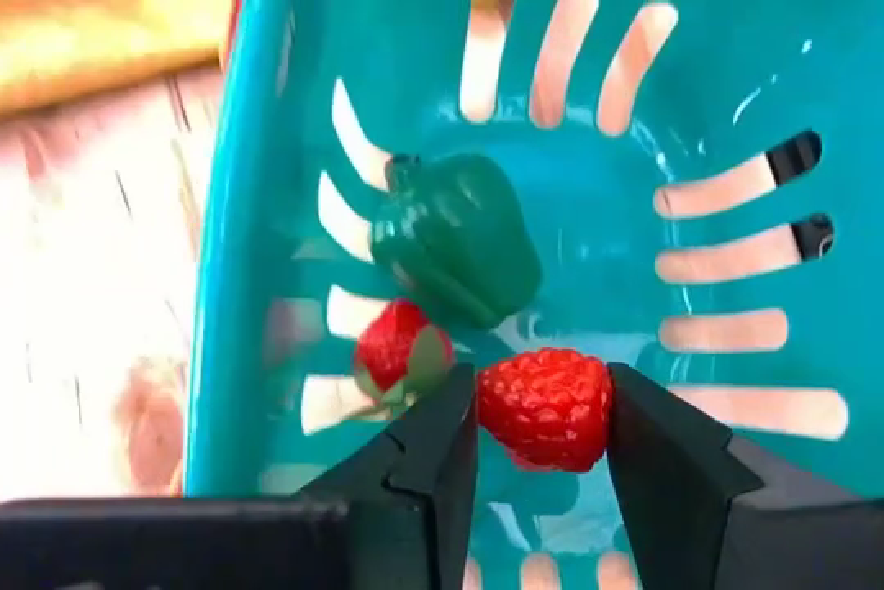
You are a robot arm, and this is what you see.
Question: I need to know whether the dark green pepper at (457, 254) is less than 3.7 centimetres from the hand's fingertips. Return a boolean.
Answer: False

